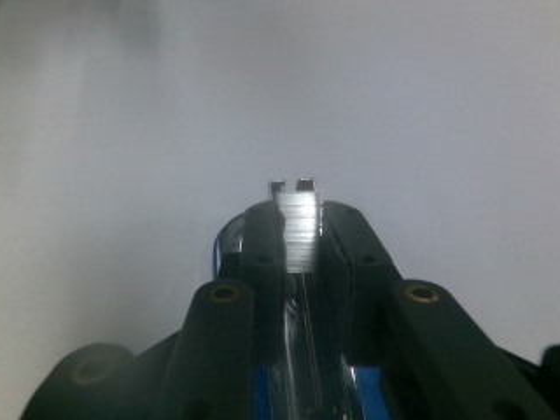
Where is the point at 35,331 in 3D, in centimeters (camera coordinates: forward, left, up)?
(13.4, 8.9, -4.4)

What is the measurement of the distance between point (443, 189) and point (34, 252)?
0.175 meters

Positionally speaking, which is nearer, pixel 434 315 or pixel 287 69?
pixel 434 315

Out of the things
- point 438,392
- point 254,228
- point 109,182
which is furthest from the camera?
point 109,182

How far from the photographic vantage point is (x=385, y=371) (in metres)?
0.072

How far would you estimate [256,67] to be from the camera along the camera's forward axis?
0.683 ft

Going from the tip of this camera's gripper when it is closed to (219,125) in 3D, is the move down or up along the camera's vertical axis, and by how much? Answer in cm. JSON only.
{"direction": "up", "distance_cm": 4.8}

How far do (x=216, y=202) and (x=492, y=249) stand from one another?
0.115 meters

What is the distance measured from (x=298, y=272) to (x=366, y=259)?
0.063 ft

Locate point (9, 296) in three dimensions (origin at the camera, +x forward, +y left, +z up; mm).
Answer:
(141, 103, -33)

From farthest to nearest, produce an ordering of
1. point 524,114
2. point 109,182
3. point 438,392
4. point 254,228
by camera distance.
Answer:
point 524,114, point 109,182, point 254,228, point 438,392

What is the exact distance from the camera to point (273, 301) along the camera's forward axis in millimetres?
77

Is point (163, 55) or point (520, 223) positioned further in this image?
point (163, 55)

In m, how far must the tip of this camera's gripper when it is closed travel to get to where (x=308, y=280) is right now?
0.025

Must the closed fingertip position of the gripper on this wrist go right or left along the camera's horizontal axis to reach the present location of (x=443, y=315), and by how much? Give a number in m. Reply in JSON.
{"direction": "right", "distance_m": 0.023}

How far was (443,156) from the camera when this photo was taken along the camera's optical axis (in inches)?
7.04

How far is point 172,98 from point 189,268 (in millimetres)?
96

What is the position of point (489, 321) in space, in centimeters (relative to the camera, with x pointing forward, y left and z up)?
(14.1, -7.6, -4.1)

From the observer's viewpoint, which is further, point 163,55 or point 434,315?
point 163,55

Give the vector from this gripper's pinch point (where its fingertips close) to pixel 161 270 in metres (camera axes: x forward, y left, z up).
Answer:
(0.035, 0.051, -0.017)

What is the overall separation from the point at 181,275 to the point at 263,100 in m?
0.100

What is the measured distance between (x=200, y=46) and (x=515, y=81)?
173 millimetres

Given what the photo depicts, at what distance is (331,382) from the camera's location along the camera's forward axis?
0.262 ft

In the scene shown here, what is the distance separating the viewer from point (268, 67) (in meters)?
0.208

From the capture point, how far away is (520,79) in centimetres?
20.6

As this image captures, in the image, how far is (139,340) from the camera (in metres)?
0.134

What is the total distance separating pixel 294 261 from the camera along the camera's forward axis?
0.093 meters
